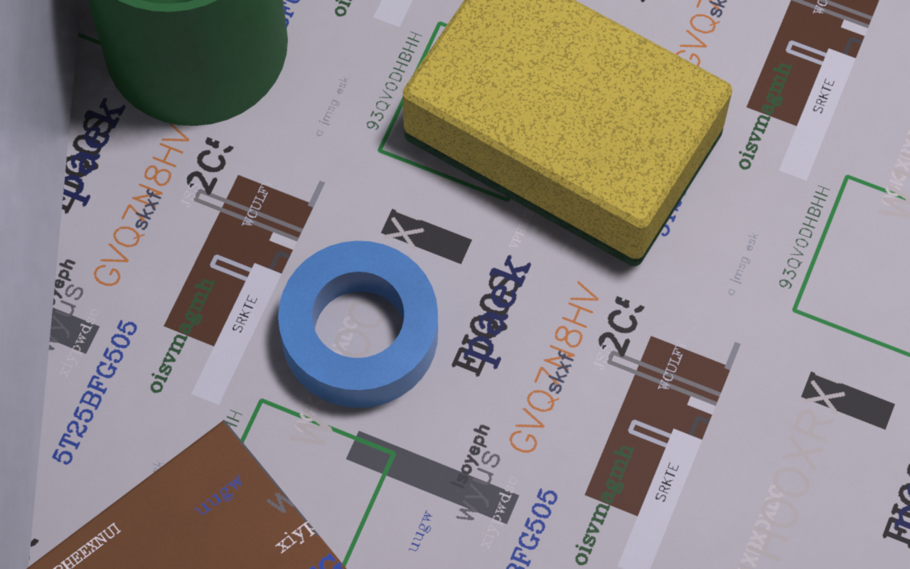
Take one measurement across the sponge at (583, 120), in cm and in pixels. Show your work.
Actual size ≈ 10.3 cm
Edge pixels: (437, 39), (692, 181)
Size in pixels = √((692 − 437)² + (181 − 39)²) = 292 px
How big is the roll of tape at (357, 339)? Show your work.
Actual size ≈ 5.8 cm
Edge pixels: (357, 240), (357, 407)
Size in pixels = 407 − 240 = 167 px
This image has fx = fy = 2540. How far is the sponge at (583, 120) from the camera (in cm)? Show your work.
Distance from the camera = focal length × actual size / size in pixels = 2540 × 10.3 / 292 = 89.6 cm
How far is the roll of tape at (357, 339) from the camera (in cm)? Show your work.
Distance from the camera = focal length × actual size / size in pixels = 2540 × 5.8 / 167 = 88.2 cm
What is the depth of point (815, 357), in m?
0.895
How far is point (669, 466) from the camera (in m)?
0.880
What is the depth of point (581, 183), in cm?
87.7
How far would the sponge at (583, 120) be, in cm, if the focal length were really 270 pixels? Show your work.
Distance from the camera = focal length × actual size / size in pixels = 270 × 10.3 / 292 = 9.5 cm
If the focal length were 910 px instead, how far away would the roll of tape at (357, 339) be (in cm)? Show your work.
Distance from the camera = focal length × actual size / size in pixels = 910 × 5.8 / 167 = 31.6 cm
